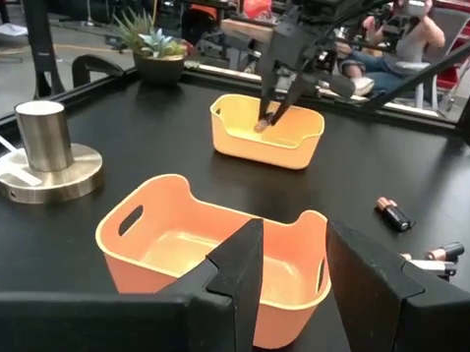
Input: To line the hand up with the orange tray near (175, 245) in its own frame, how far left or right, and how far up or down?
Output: Shift 0.091 metres left and 0.094 metres down.
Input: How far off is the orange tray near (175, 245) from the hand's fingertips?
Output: Distance from the fingertips to the orange tray near (175, 245): 0.199 metres.
